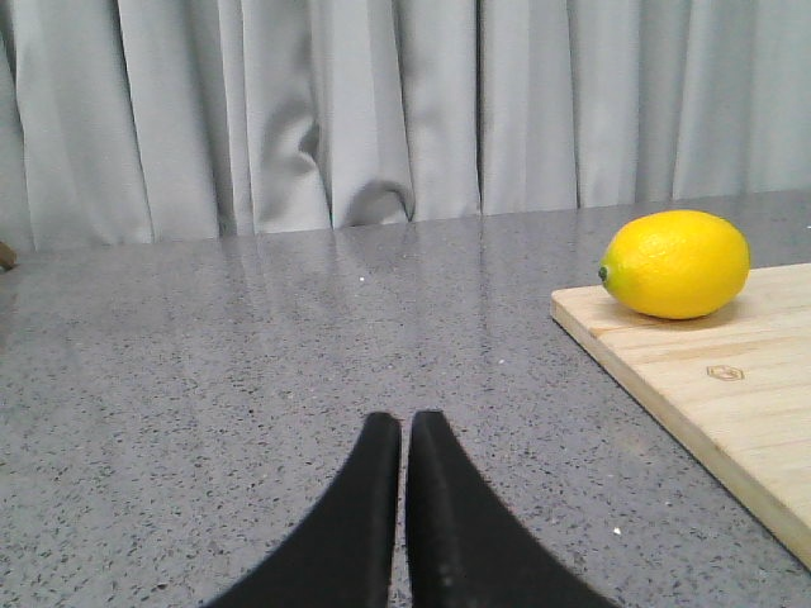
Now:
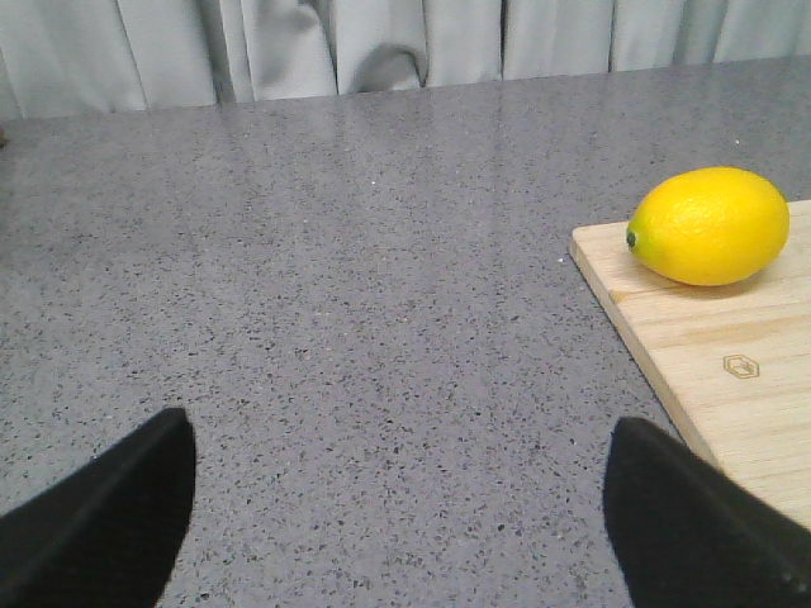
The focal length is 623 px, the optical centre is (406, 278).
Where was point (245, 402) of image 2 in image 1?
[224, 431]
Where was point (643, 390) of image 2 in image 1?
[632, 407]
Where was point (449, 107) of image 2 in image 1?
[434, 232]
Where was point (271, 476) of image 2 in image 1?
[246, 486]
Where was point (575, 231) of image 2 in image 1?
[554, 292]
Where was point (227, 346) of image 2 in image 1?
[209, 392]
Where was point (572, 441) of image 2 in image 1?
[562, 447]
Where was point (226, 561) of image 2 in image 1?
[189, 556]
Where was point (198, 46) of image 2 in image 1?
[206, 184]
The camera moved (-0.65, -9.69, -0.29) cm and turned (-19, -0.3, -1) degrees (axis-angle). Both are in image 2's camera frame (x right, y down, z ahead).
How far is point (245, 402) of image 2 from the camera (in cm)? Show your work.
Same point in image 1: (224, 431)
Lens distortion: small
With the camera's turn undone = (224, 431) rotated by (19, 0.3, 1) degrees = (231, 218)
Parallax in y = 218 - 402 = -184 px
Pixels from centre = 218 - 278 = -60 px
Depth = (focal length · move down - pixels from centre · move ahead) / parallax = (623 · (-9.69) - (-60) · (-0.29)) / (-184) = (-6036.87 - 17.4) / (-184) = -6054.27 / (-184) = 32.9 cm
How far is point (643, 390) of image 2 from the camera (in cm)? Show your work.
Same point in image 1: (632, 407)
Lens distortion: small
With the camera's turn undone = (632, 407) rotated by (19, 0.3, 1) degrees = (632, 202)
Parallax in y = 202 - 390 = -188 px
Pixels from centre = 202 - 278 = -76 px
Depth = (focal length · move down - pixels from centre · move ahead) / parallax = (623 · (-9.69) - (-76) · (-0.29)) / (-188) = (-6036.87 - 22.04) / (-188) = -6058.91 / (-188) = 32.2 cm
